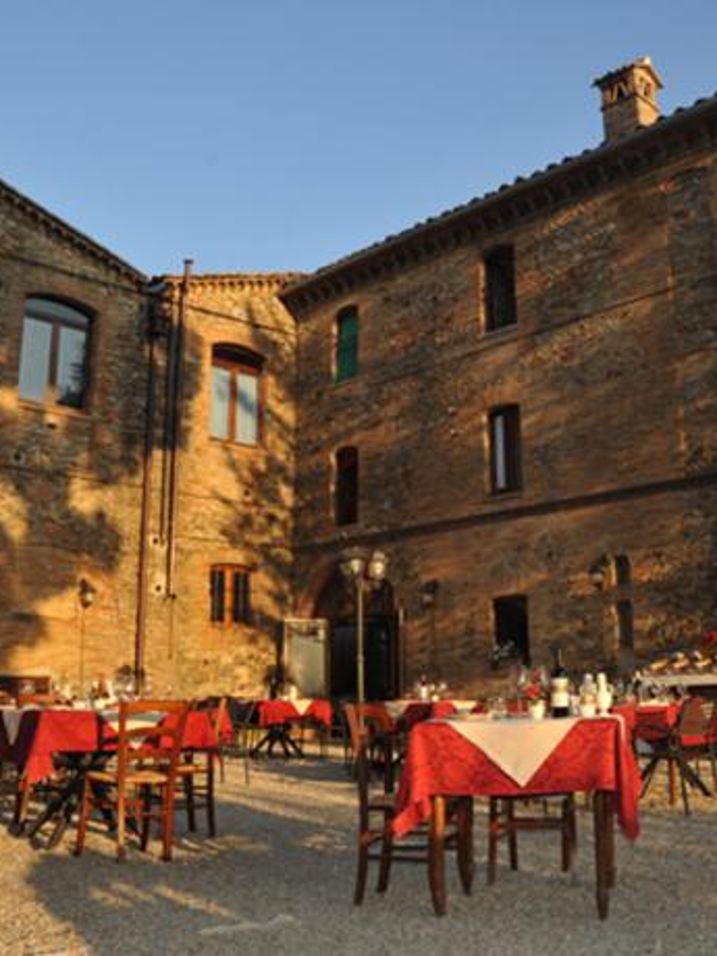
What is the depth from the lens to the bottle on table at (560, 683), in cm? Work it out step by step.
Edge pixels: (560, 649), (560, 717)
Actual size parallel to the image plane ≈ 38.1 cm
Size in the image = 717 − 649 = 68 px
Focal length ≈ 970 px
Depth = focal length × actual size ÷ size in the image = 970 × 38.1 ÷ 68 = 543.5 cm
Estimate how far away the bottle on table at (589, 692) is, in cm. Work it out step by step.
Edge pixels: (587, 672), (588, 716)
Actual size parallel to the image plane ≈ 26.2 cm
Size in the image = √((588 − 587)² + (716 − 672)²) = 44 px
Depth = focal length × actual size ÷ size in the image = 970 × 26.2 ÷ 44 = 577.6 cm
